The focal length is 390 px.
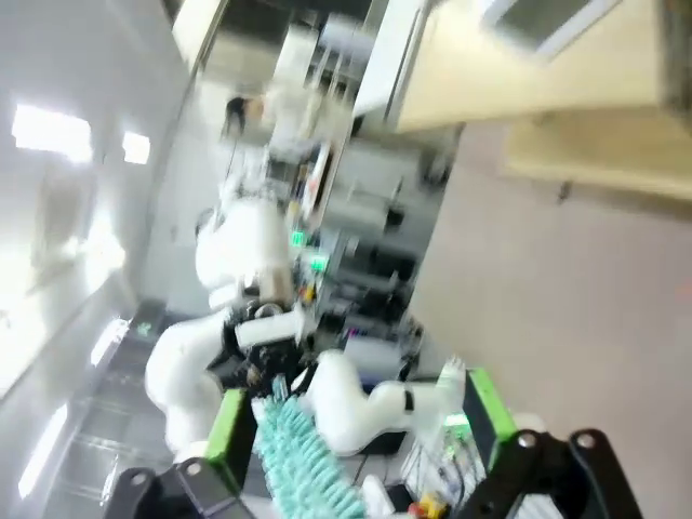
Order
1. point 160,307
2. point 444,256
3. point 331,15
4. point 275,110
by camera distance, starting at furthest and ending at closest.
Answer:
point 160,307 → point 331,15 → point 275,110 → point 444,256

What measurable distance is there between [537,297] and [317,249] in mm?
1826

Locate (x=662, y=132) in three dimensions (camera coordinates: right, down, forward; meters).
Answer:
(0.323, -0.138, 0.284)

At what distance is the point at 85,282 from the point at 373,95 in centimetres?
297.4

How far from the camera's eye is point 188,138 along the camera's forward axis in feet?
16.457

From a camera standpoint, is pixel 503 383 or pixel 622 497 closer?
pixel 622 497

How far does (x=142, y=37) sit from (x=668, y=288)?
12.347ft

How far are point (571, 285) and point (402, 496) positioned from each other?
0.842 meters

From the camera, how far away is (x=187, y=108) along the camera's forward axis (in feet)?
15.967

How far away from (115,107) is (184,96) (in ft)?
7.855

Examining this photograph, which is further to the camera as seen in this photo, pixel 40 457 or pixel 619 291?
pixel 40 457

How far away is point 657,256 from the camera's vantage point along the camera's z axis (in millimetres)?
412

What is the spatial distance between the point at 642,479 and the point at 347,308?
2.256 metres

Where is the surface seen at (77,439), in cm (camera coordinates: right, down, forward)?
(-258.5, 165.1, 281.7)

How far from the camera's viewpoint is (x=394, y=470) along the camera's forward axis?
7.213ft

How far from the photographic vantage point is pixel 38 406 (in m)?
2.141

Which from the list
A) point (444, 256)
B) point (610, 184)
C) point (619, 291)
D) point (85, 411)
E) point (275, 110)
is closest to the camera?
point (610, 184)

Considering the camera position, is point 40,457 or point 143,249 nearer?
point 40,457

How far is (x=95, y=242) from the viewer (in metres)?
3.071

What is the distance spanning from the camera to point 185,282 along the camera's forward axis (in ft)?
18.588

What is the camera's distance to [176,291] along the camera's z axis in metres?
5.665

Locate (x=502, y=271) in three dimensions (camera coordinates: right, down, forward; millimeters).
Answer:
(310, 9, 730)

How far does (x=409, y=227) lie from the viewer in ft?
9.316
